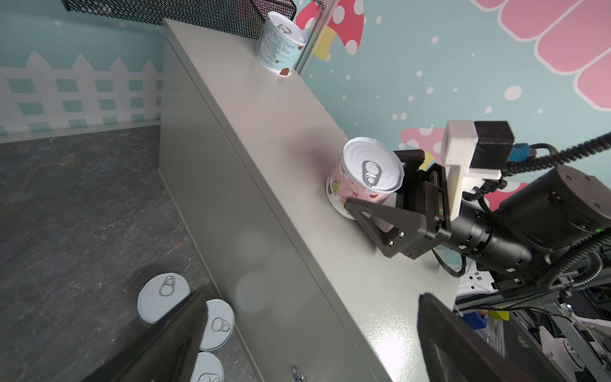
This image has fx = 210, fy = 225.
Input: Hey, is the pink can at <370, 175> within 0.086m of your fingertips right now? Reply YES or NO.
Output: NO
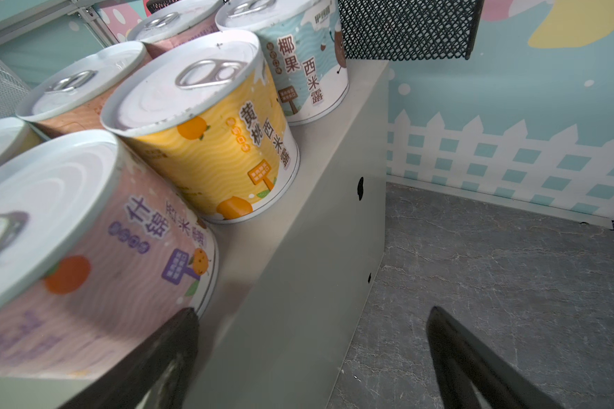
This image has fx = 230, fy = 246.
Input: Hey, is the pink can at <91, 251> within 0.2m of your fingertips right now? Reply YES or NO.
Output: YES
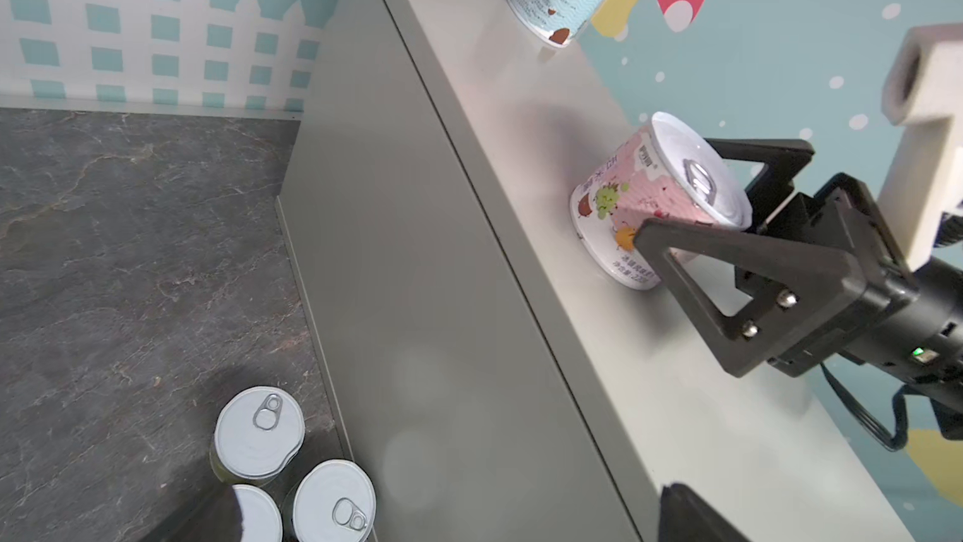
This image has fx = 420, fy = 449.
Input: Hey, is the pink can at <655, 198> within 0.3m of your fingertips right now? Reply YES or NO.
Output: YES
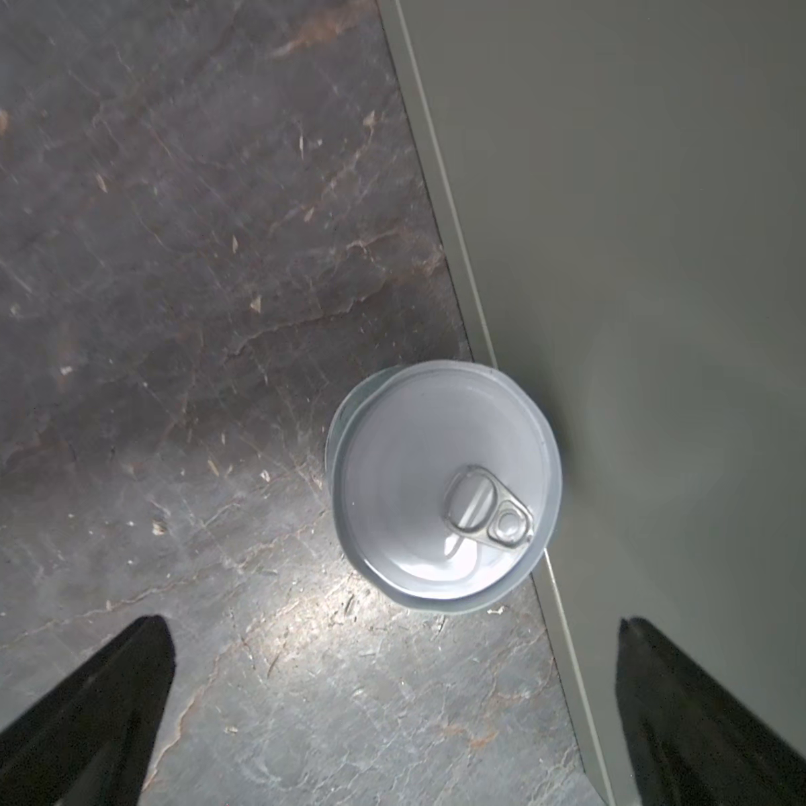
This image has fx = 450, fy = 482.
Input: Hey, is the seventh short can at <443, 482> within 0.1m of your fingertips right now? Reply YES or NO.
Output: YES
